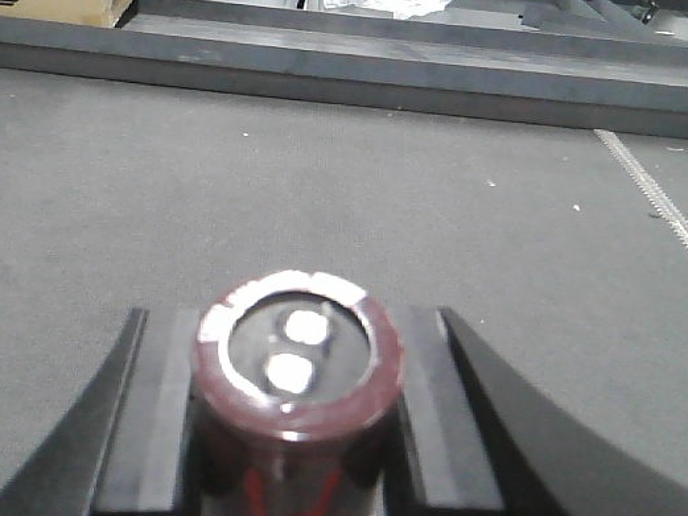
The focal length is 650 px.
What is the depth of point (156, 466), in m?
0.075
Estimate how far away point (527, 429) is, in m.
0.077
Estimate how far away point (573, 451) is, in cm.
7.3
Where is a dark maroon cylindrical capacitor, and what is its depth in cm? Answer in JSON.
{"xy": [297, 354], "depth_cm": 8.9}
